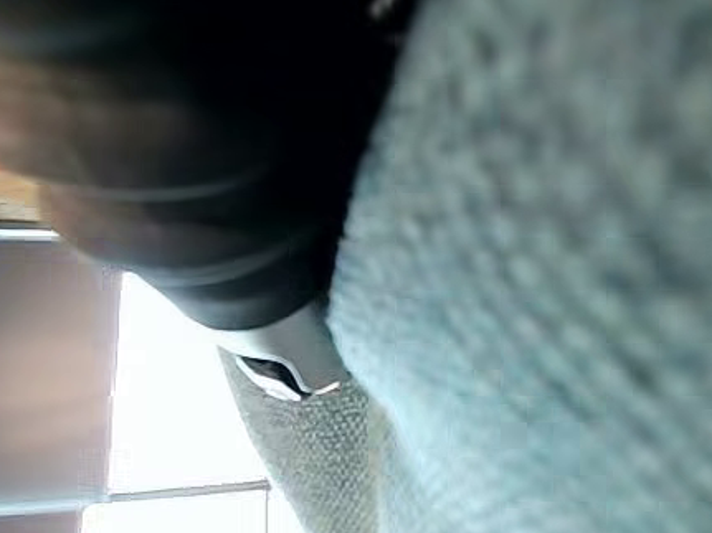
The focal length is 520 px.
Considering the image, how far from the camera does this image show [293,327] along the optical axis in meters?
0.093

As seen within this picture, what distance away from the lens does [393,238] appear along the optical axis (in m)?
0.069

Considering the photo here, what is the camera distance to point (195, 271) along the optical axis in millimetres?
75

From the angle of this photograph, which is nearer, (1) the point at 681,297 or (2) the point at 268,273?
(1) the point at 681,297

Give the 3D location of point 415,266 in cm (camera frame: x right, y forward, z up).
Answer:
(0.8, 6.7, 0.0)

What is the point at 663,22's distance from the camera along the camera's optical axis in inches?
1.60

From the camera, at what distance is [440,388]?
70mm

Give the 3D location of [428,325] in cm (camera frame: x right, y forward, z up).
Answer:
(0.9, 6.6, -0.8)

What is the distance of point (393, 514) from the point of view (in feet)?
0.304

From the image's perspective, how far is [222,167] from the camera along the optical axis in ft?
0.204

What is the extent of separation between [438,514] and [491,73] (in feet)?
0.205

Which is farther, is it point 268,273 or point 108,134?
point 268,273

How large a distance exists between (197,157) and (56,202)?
27 mm

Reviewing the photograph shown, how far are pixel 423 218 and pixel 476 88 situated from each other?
17 mm

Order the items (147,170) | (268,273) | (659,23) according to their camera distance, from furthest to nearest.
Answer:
(268,273) → (147,170) → (659,23)

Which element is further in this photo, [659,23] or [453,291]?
[453,291]

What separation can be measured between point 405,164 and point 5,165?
5.0 centimetres

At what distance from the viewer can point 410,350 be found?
7.2 centimetres

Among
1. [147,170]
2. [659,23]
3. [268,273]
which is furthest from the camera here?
[268,273]

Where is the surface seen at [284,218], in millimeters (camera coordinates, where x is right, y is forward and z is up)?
(-10, 74, 7)

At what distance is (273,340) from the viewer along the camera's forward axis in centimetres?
9.4
